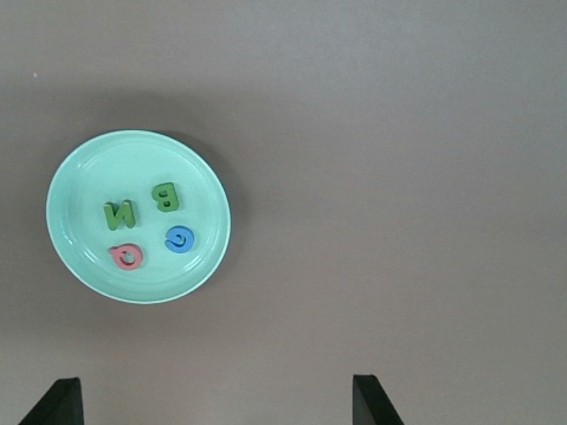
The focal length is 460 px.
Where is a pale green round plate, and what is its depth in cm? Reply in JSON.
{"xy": [124, 194], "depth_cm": 50.6}
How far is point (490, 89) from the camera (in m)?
0.47
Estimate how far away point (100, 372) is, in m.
0.58
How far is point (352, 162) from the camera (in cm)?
49.9
